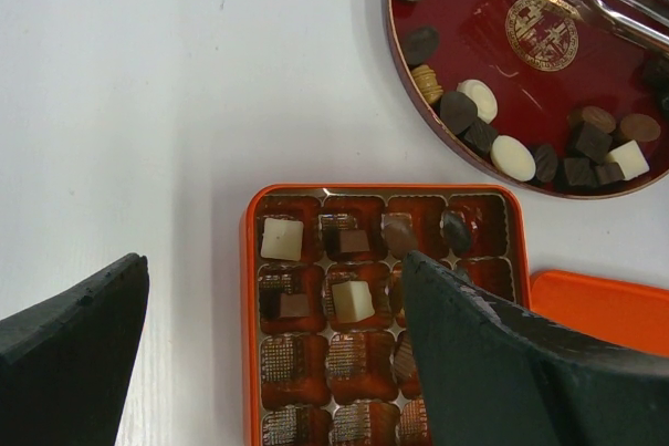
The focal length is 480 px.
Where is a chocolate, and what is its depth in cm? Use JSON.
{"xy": [459, 109], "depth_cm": 36.3}
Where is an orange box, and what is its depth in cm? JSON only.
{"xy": [335, 208], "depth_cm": 31.8}
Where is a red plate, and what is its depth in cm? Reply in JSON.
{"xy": [586, 72], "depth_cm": 41.0}
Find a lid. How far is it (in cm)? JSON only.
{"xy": [657, 321], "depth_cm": 38.0}
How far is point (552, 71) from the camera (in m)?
0.403
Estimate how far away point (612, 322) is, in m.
0.373
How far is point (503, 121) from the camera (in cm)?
38.6
